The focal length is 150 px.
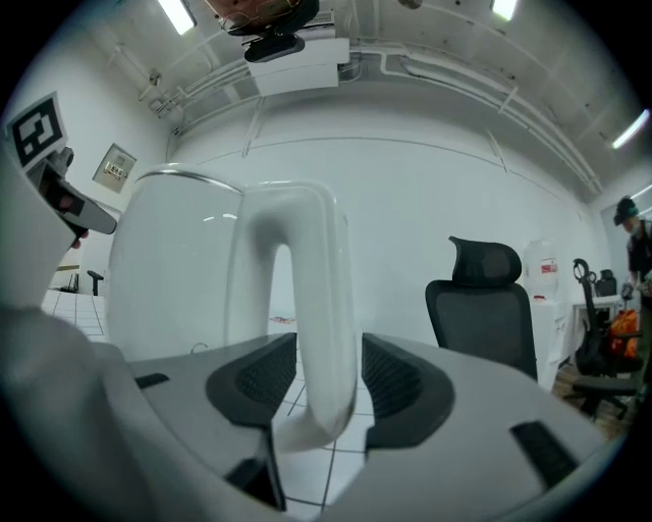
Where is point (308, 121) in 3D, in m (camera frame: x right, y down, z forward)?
(-0.175, -1.220, 1.087)

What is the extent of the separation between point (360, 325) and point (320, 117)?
1.660m

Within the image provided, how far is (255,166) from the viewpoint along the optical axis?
1.051 meters

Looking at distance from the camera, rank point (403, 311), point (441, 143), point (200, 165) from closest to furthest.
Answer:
1. point (403, 311)
2. point (441, 143)
3. point (200, 165)

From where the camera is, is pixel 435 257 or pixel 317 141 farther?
pixel 317 141

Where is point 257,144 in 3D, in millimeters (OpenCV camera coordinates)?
(-626, -1025, 1105)

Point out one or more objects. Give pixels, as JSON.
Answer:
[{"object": "handle", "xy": [312, 307]}]

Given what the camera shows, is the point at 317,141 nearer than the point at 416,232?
No

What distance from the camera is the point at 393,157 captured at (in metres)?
0.924

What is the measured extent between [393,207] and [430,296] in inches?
25.73

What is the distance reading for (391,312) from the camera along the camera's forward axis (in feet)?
2.517

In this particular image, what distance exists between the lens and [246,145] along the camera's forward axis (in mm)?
1115

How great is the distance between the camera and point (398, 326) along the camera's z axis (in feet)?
2.458

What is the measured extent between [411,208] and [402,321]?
66.2 cm

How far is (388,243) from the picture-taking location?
83.1 centimetres

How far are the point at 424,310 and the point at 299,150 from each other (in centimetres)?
137.4

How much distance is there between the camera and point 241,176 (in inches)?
41.30

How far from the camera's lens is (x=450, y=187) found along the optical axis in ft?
2.762
